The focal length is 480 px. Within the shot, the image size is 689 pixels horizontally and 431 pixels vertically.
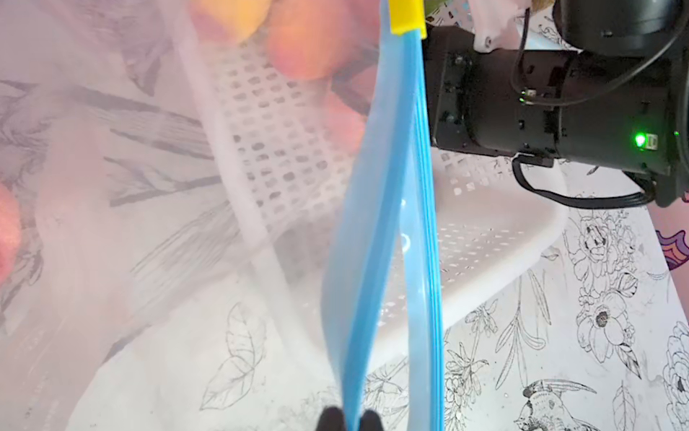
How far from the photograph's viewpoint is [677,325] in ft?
2.013

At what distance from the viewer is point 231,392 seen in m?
0.339

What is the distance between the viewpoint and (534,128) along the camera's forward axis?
0.254 meters

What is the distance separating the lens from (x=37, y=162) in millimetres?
300

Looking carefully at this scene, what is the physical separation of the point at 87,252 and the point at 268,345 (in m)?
0.132

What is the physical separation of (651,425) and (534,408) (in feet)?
0.602

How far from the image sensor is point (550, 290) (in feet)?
1.669

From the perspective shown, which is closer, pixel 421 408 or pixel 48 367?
pixel 421 408

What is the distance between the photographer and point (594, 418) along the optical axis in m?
0.509

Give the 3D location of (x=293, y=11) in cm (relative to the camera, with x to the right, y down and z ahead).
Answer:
(-3.7, -14.0, 34.1)

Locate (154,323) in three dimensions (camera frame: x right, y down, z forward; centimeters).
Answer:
(-12.1, 6.2, 32.1)

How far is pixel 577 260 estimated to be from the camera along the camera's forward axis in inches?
21.21

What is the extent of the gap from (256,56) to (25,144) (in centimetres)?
16.7

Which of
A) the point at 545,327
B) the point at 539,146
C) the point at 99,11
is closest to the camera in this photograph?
the point at 539,146

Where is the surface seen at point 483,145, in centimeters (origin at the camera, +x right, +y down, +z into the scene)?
(8.4, -4.1, 28.8)

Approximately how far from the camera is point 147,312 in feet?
1.049

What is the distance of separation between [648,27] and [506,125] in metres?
0.086

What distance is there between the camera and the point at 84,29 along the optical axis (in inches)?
12.73

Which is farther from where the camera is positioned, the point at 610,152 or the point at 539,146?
the point at 539,146

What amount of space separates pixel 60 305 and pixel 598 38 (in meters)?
0.317

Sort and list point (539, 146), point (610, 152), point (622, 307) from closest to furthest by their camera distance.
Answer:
point (610, 152) → point (539, 146) → point (622, 307)

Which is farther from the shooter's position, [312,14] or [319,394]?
[319,394]

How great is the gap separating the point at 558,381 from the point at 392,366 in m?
0.196
